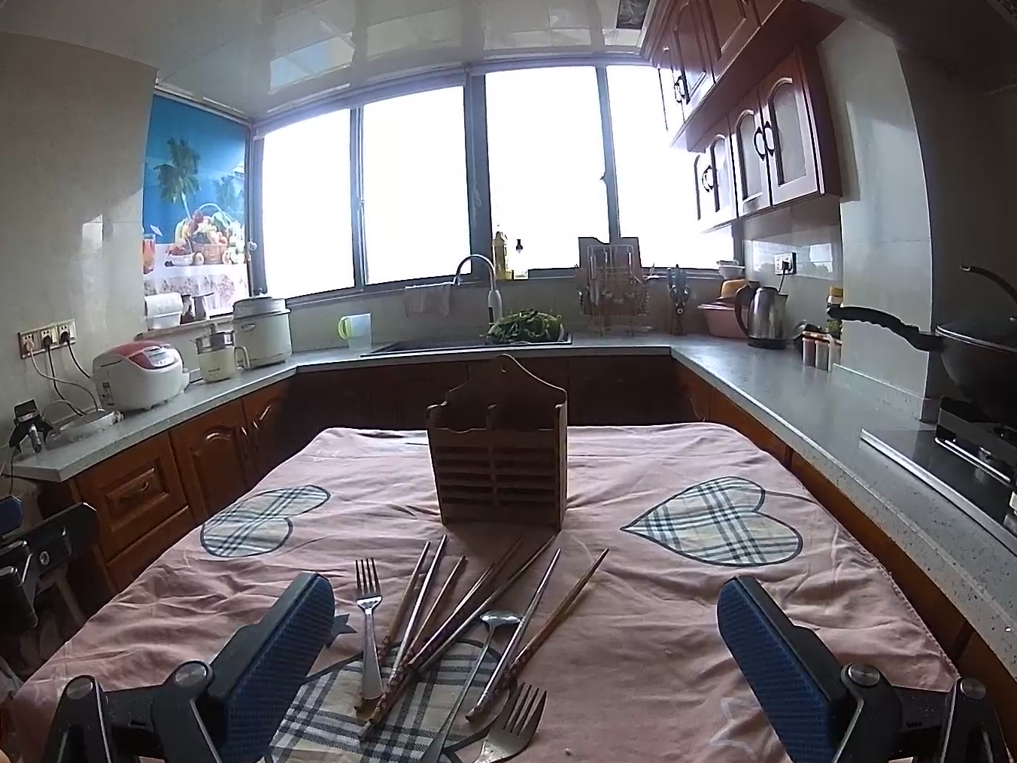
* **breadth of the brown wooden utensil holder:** 5.9 inches.
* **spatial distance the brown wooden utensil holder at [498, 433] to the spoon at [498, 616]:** 7.7 inches.
